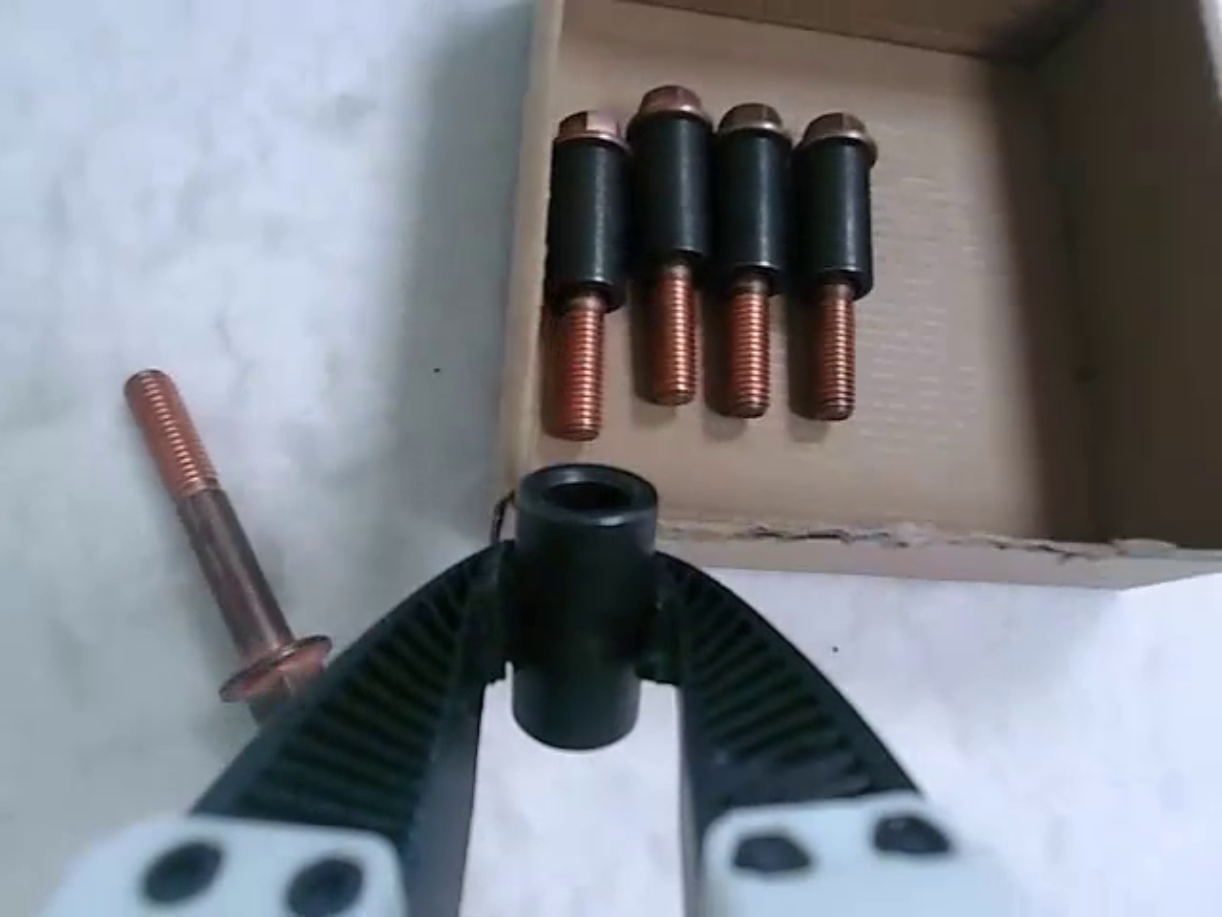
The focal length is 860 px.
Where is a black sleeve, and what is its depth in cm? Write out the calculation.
Position in the image: (583, 602)
Edges: (580, 463), (580, 749)
Apparent size = 749 − 463 = 286 px
Physical size ≈ 4.3 cm
Depth = focal length × physical size ÷ apparent size = 860 × 4.3 ÷ 286 = 12.9 cm
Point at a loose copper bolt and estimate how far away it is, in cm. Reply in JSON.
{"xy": [212, 562], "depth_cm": 17.0}
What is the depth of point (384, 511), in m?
0.186
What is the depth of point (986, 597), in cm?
21.2
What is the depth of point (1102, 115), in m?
0.227
